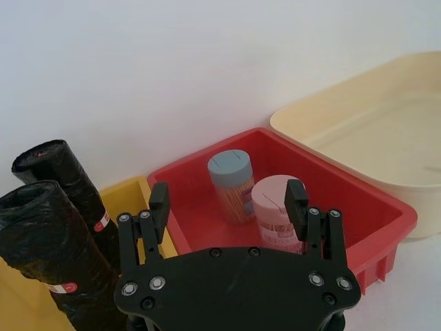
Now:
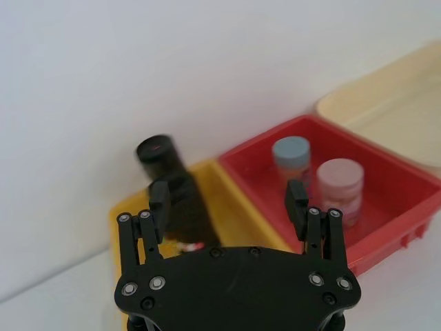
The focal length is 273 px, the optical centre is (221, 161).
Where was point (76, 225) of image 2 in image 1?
out of view
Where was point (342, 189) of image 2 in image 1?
[278, 213]
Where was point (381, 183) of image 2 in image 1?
[336, 207]
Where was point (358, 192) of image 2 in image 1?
hidden
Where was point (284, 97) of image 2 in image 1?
[231, 107]
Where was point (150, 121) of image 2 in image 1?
[59, 126]
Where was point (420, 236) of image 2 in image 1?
[382, 278]
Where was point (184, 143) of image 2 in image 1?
[107, 156]
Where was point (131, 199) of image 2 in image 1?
hidden
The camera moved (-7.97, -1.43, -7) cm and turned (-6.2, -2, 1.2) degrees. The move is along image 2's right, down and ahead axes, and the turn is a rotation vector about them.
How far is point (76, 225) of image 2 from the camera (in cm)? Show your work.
In image 1: out of view, so can't triangulate
Depth by eye ≈ 40.8 cm
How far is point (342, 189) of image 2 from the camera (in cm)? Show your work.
In image 1: (278, 213)
Lens distortion: small
Without the rotation = (278, 213) rotated by (6.2, 2, -1.2) degrees = (288, 182)
Shift in x = 288 - 342 = -54 px
Pixels from centre = 288 - 221 = 67 px
Depth = (focal length × move right - pixels from centre × move ahead) / shift = (273 × (-7.97) - 67 × (-7)) / (-54) = (-2175.81 - (-469)) / (-54) = -1706.81 / (-54) = 31.6 cm
